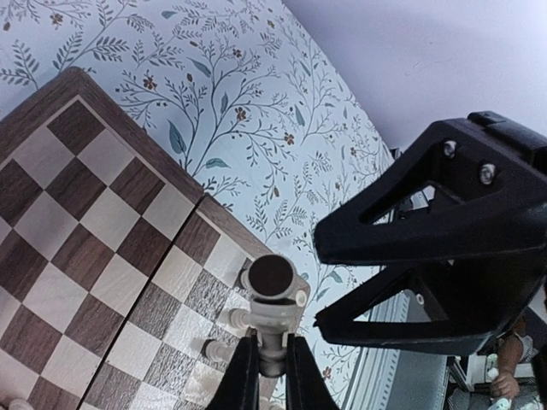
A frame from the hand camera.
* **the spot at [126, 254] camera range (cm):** 16.7
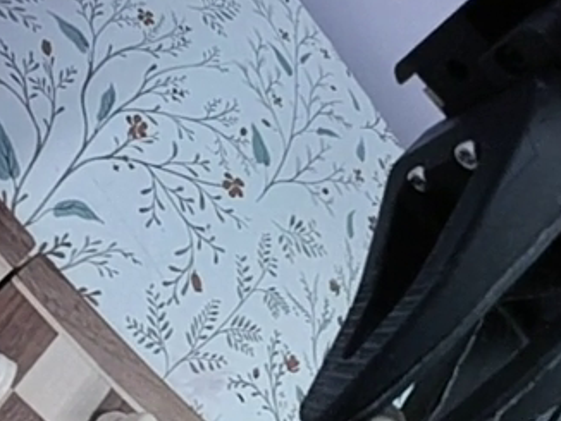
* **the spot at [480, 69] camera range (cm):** 11.7
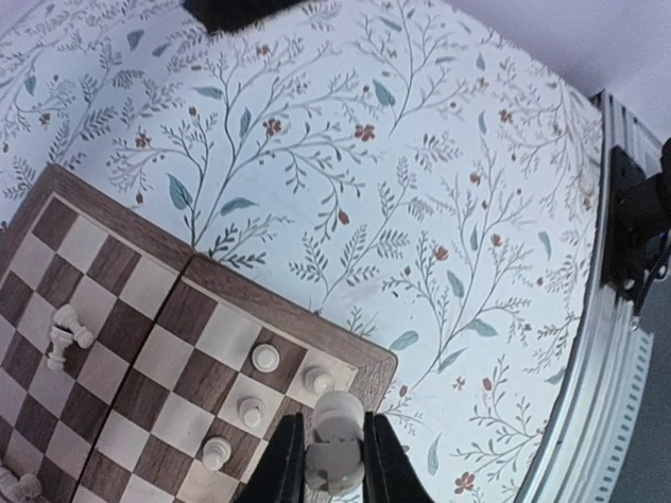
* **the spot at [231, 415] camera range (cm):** 19.0
